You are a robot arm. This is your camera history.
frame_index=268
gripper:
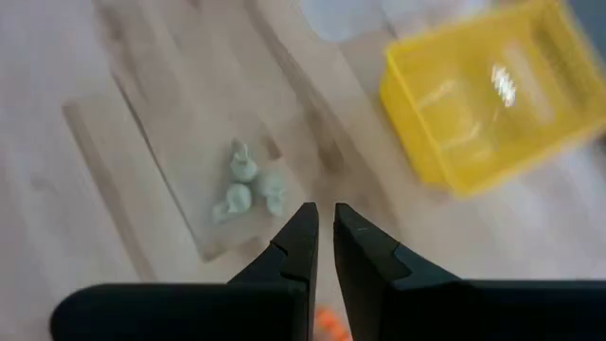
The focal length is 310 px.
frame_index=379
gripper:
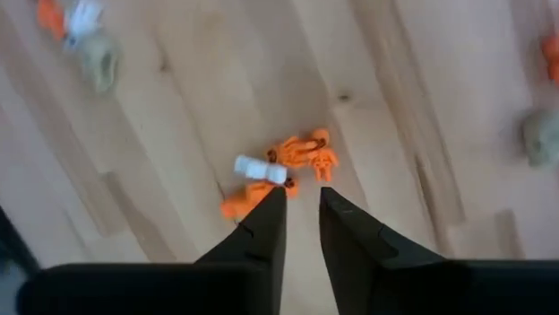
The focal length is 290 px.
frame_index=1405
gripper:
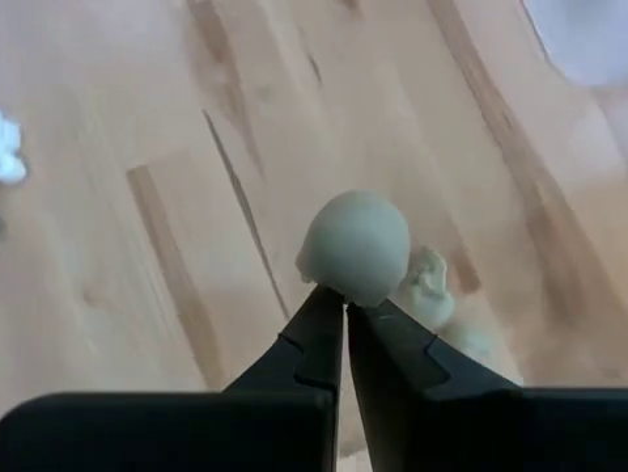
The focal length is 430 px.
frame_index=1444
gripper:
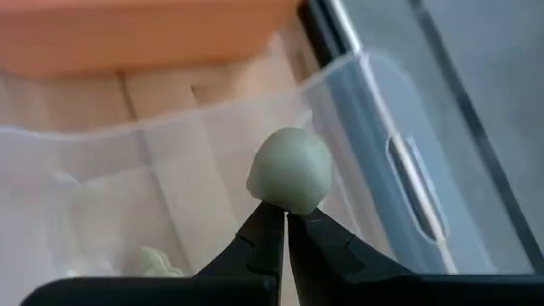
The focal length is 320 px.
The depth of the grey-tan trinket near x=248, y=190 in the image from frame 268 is 220 millimetres.
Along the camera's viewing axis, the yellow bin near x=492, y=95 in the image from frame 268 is 272 millimetres out.
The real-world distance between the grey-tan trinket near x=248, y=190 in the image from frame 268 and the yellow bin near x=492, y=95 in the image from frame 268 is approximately 230 millimetres.
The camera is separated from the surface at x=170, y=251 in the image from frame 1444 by 183 millimetres.
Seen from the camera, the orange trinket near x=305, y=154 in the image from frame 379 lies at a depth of 182 millimetres.
